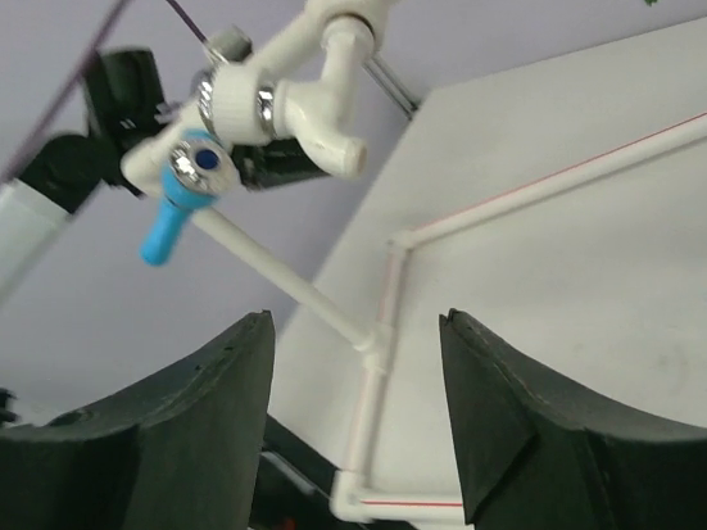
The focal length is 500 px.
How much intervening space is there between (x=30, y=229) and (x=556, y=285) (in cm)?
51.4

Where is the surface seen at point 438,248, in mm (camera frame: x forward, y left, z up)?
(719, -122, 24)

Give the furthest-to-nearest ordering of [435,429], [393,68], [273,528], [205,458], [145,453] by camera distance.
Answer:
1. [393,68]
2. [273,528]
3. [435,429]
4. [205,458]
5. [145,453]

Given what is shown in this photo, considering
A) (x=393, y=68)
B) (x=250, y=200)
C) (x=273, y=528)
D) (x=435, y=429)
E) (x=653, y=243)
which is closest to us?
(x=653, y=243)

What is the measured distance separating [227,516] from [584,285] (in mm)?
502

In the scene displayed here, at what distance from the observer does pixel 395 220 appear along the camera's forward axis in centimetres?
84.2

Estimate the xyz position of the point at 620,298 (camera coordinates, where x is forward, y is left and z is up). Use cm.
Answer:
(48.6, -26.3, -3.3)

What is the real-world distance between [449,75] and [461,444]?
0.949 m

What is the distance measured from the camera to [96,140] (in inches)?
17.34

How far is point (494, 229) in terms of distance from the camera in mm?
662

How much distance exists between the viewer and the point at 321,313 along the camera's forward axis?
0.597 m

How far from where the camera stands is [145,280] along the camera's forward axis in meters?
0.823

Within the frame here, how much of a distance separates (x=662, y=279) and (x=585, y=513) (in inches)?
19.20

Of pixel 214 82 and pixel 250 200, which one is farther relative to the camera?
pixel 250 200

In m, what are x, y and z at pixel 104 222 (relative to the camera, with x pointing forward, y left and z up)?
(0.779, 0.387, 0.066)

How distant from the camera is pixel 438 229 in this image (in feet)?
2.315

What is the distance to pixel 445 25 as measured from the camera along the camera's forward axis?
0.860 metres

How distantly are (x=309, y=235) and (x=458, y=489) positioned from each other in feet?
2.012

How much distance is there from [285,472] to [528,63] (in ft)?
2.444

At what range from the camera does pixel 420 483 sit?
524 millimetres

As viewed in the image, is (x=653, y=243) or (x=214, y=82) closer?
(x=214, y=82)

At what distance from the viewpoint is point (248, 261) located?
1.749 ft
